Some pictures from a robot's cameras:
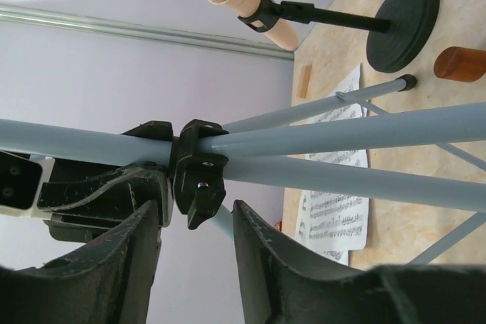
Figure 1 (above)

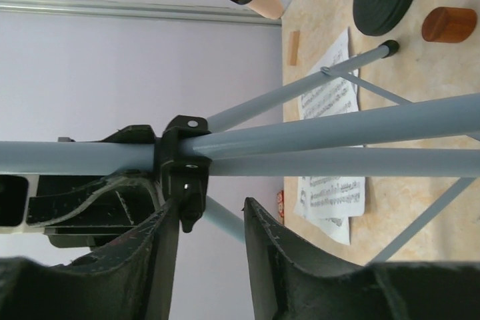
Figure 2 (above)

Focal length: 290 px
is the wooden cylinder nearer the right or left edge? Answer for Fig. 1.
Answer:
right
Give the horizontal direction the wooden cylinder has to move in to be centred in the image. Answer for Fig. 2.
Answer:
left
